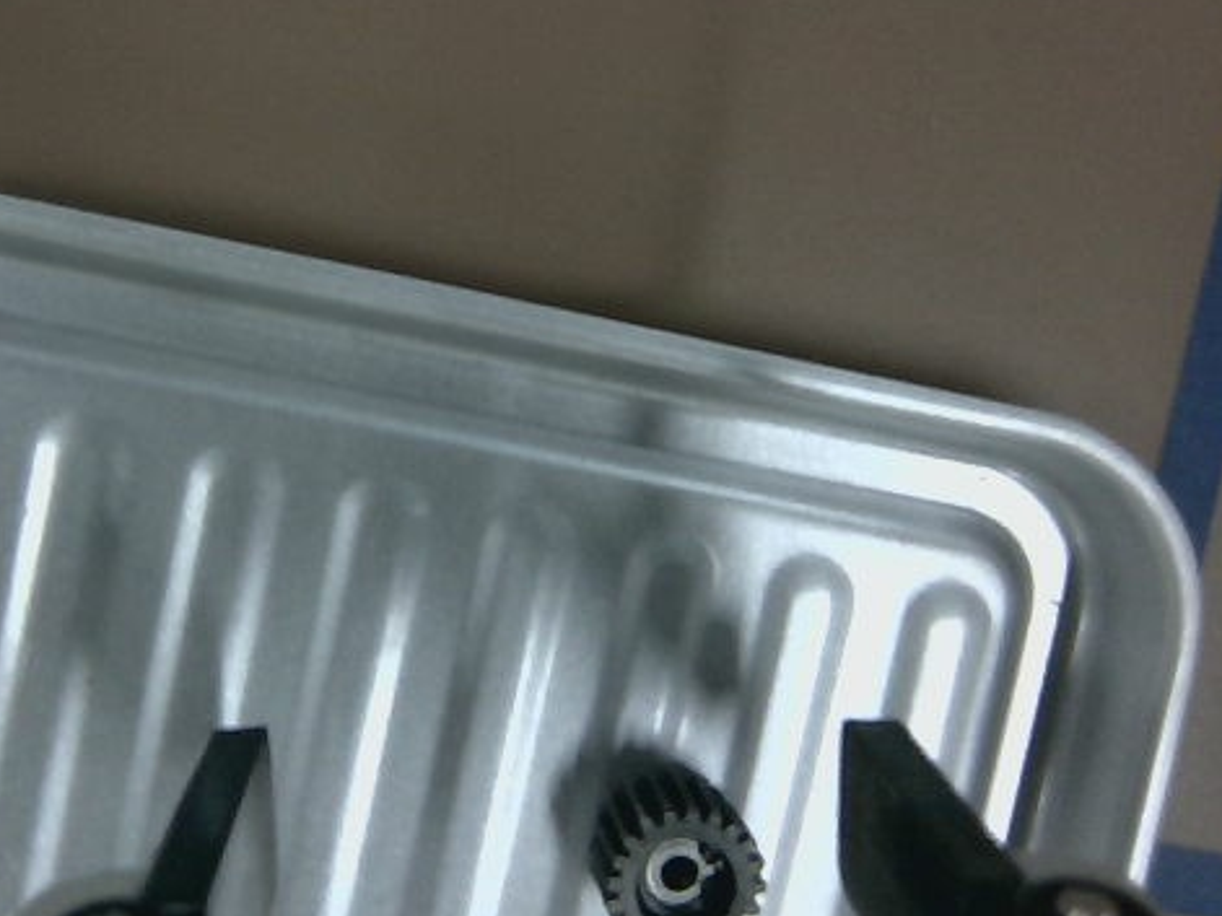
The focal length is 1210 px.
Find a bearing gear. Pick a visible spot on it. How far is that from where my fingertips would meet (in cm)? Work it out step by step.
Where the fingertips would meet: pixel (551, 777), depth ~ 16.0 cm
Bearing gear: pixel (678, 860), depth ~ 16.0 cm
Ahead = object depth - fingertip depth = 16.0 - 16.0 = 0.0 cm
Right of the fingertips ~ 1.7 cm
Down from the fingertips ~ 1.1 cm
Total distance = sqrt(ahead**2 + right**2 + down**2) = sqrt(0.0**2 + 1.7**2 + 1.1**2) = 2.0 cm
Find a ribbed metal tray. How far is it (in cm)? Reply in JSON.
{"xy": [27, 494], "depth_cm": 16.2}
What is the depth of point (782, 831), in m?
0.170
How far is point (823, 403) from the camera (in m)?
0.165
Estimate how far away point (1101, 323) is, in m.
0.170
